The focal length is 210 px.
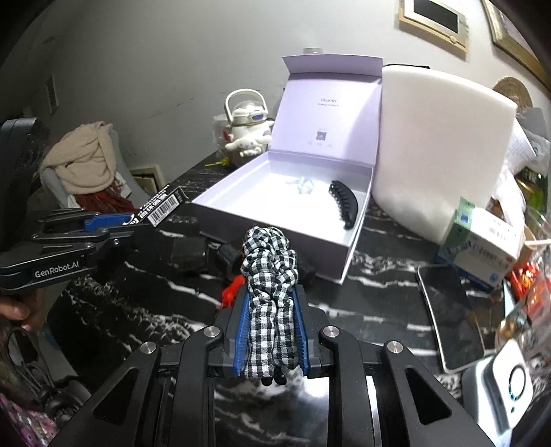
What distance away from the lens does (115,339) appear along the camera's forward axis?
18.4 centimetres

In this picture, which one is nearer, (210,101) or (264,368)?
(264,368)

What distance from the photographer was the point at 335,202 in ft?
1.167

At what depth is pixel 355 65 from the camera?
31.5 cm

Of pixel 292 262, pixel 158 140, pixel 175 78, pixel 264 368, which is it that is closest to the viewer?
pixel 264 368

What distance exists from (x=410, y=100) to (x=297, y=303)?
30.7 cm

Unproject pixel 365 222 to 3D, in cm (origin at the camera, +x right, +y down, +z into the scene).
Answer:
(14.9, -1.9, 31.4)

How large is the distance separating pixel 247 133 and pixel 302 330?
0.420 meters

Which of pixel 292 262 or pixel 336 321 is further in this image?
pixel 336 321

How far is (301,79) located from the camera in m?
0.395

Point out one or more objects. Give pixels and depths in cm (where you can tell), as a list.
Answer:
- phone (451, 316)
- gift box (348, 254)
- medicine carton (482, 241)
- black-and-white checked scrunchie (269, 261): 11.7 cm

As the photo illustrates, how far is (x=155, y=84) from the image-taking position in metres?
0.639

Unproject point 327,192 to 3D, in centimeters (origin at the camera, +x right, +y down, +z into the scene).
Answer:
(10.5, -7.9, 38.1)

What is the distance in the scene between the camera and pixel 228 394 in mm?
148

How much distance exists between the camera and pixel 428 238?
0.266 m

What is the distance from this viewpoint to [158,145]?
2.781ft

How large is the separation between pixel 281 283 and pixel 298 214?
0.238 meters

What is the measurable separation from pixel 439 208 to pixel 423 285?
0.396 feet
